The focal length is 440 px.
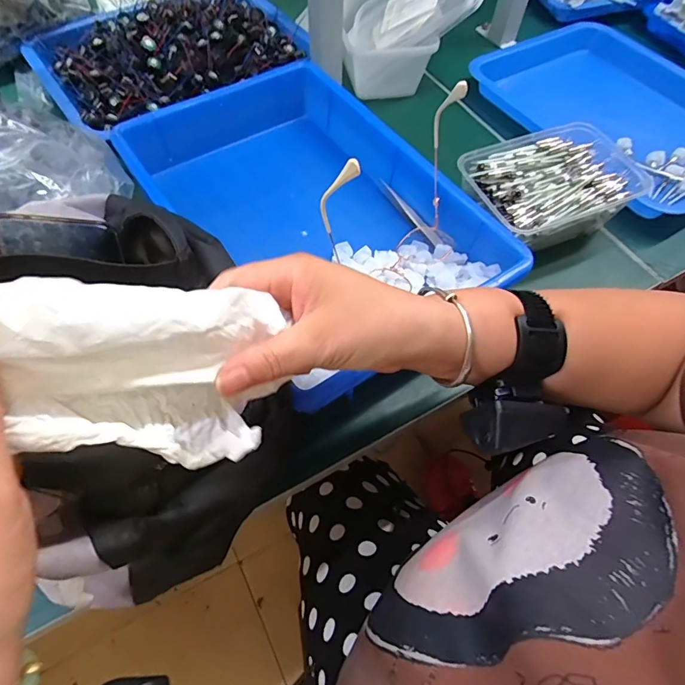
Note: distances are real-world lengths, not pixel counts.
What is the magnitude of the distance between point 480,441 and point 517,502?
43mm

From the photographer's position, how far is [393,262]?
415 mm

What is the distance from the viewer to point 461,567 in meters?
0.251

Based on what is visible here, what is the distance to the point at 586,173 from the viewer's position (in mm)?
449

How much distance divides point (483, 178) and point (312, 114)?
0.243 metres

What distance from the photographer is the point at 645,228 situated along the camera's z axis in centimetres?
47.8

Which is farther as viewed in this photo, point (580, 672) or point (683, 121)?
point (683, 121)

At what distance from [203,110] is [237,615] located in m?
0.930

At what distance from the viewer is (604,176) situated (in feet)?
1.454

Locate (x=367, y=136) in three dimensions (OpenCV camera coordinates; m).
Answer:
(0.027, -0.225, 0.481)

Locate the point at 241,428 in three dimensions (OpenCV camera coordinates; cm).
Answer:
(-5.5, 4.7, 24.0)

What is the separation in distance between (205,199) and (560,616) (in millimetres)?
472

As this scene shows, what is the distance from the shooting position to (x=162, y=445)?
0.216 meters

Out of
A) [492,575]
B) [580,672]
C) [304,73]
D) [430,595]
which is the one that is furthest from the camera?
[304,73]

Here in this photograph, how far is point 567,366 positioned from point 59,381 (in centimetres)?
27.9

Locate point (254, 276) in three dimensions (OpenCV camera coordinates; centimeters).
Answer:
(-4.9, -3.7, 24.5)

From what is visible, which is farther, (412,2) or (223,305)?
(412,2)

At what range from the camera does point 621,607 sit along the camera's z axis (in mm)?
202

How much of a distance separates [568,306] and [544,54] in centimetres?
52.8

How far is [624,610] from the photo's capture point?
20.1cm

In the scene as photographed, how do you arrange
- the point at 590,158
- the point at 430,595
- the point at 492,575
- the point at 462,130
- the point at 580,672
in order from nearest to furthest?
the point at 580,672
the point at 492,575
the point at 430,595
the point at 590,158
the point at 462,130

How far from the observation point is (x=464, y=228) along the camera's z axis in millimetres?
423

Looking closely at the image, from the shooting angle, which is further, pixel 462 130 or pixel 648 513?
pixel 462 130
